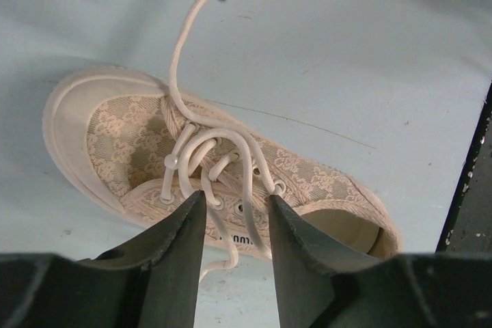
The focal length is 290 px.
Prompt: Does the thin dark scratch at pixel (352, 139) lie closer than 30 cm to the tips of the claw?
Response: Yes.

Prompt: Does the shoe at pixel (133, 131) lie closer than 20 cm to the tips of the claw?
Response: Yes.

